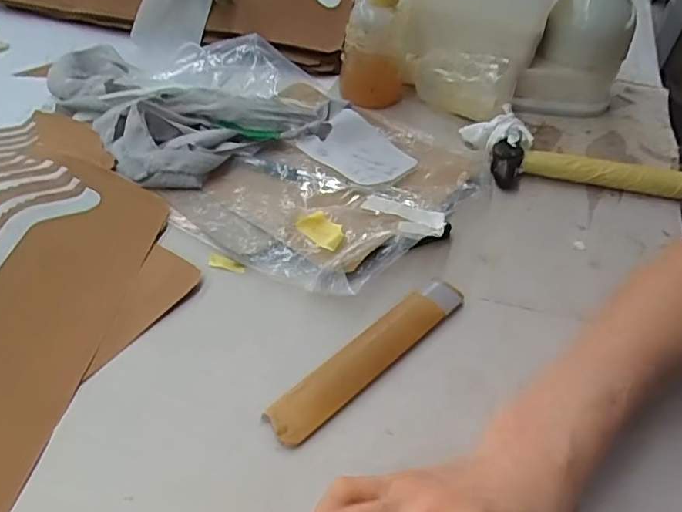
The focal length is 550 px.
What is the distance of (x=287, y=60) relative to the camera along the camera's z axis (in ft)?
2.010

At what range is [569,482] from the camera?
0.272m

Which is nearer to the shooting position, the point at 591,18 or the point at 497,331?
the point at 497,331

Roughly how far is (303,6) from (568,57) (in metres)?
0.301

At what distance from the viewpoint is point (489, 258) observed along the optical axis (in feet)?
1.479

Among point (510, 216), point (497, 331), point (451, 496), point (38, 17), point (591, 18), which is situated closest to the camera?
point (451, 496)

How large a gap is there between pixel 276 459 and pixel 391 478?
7.4 centimetres

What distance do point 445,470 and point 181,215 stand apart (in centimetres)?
29.1

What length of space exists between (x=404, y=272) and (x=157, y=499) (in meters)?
0.226

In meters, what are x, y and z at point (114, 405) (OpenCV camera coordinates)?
(-0.134, 0.088, 0.322)

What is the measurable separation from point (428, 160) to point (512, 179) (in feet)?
0.259

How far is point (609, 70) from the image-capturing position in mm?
626

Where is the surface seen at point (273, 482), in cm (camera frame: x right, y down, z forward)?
(-3.7, 12.4, 29.7)

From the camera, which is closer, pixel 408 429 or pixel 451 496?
pixel 451 496

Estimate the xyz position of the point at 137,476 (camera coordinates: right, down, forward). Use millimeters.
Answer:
(-112, 122, 298)

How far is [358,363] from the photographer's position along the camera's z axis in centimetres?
35.9

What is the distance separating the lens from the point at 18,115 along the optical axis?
54.2 cm

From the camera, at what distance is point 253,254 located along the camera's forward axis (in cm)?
41.9

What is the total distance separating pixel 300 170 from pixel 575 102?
33.8cm

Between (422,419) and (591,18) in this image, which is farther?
(591,18)

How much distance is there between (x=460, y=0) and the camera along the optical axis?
0.736 meters

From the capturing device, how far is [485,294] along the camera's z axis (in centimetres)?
41.9

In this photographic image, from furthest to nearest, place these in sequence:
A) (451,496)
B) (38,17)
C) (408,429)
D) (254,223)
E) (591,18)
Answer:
(38,17) → (591,18) → (254,223) → (408,429) → (451,496)
